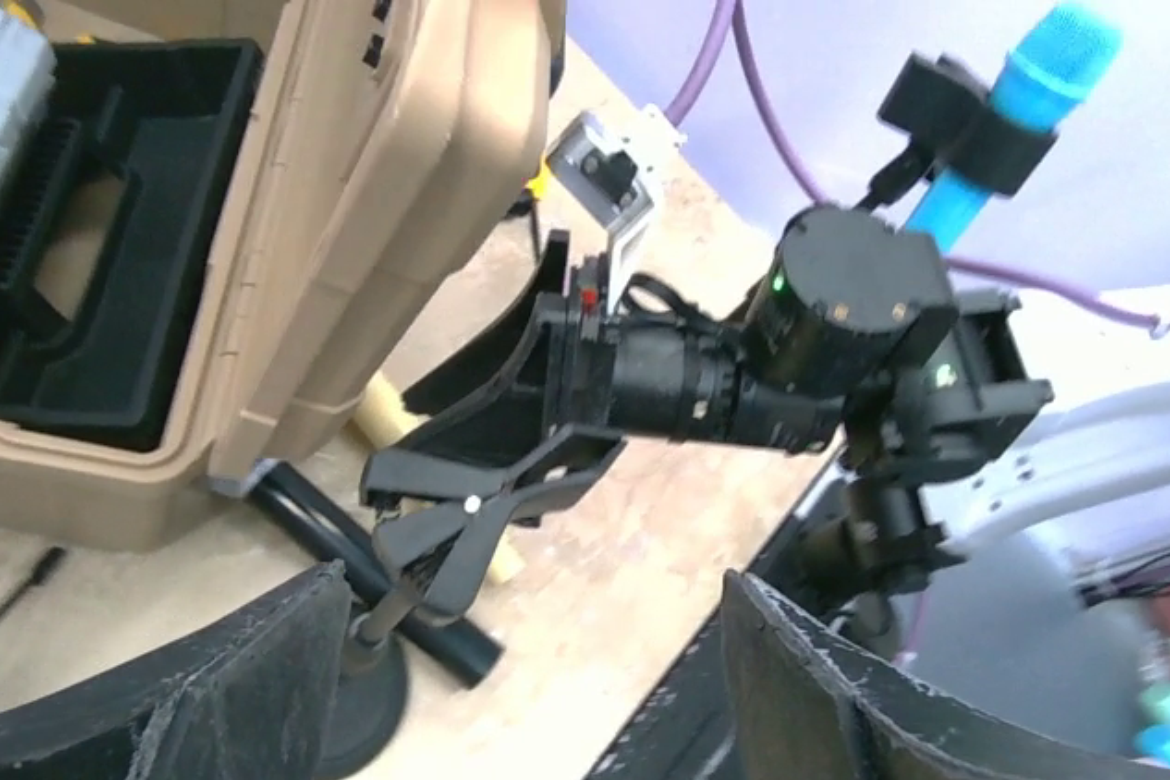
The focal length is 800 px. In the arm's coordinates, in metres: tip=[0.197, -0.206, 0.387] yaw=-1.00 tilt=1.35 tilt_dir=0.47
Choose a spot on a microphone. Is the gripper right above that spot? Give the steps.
Microphone: at (1058, 63)
Where the gripper would land: (275, 772)
Error right in the picture ≈ 0.289 m
Error up in the picture ≈ 0.326 m
Picture right, in the arm's axes = (cos(yaw), sin(yaw)) = (cos(-1.00), sin(-1.00)) = (0.540, -0.841)
Picture up, in the arm's axes = (-sin(yaw), cos(yaw)) = (0.841, 0.540)
Move = error right · picture right + error up · picture up = 0.289 · (0.540, -0.841) + 0.326 · (0.841, 0.540) = (0.430, -0.067) m
Goal = tip + move = (0.197, -0.206) + (0.430, -0.067) = (0.627, -0.273) m
Length of the move = √(0.430² + (-0.067)²) = 0.435 m
Lined up (within 0.02 m)? 0.435 ≥ 0.02, so no
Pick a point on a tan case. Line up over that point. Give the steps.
Tan case: at (389, 156)
Where the gripper would land: (275, 772)
Error right in the picture ≈ -0.039 m (measured in the arm's xy plane; from this camera angle, the point appears right of the landing spot)
Error up in the picture ≈ 0.085 m
Picture right, in the arm's axes = (cos(yaw), sin(yaw)) = (cos(-1.00), sin(-1.00)) = (0.540, -0.841)
Picture up, in the arm's axes = (-sin(yaw), cos(yaw)) = (0.841, 0.540)
Move = error right · picture right + error up · picture up = -0.039 · (0.540, -0.841) + 0.085 · (0.841, 0.540) = (0.050, 0.079) m
Goal = tip + move = (0.197, -0.206) + (0.050, 0.079) = (0.247, -0.127) m
Length of the move = √(0.050² + 0.079²) = 0.093 m
Lined up before moving (within 0.02 m)? 0.093 ≥ 0.02, so no
